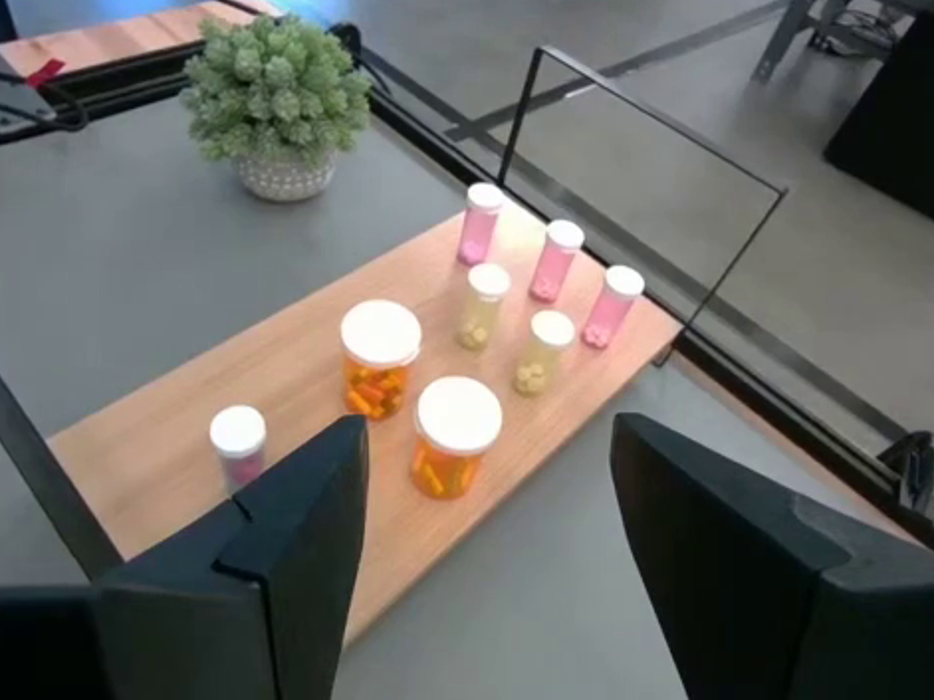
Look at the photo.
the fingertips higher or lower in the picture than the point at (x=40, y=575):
Higher
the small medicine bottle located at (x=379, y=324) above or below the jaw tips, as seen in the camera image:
Above
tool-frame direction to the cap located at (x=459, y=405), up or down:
Down
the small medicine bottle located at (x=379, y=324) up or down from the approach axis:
Down
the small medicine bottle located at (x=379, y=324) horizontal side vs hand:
Left
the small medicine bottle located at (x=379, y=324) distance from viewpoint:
14.2 inches
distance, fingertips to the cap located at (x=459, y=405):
9.1 inches
